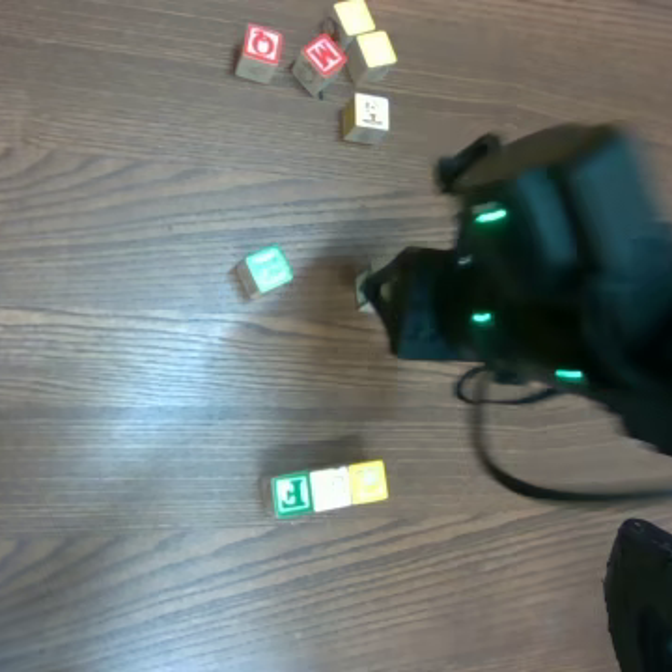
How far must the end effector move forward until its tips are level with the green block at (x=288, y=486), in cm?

27.9 cm

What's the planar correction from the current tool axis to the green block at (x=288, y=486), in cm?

0.6 cm to the right and 22.0 cm down

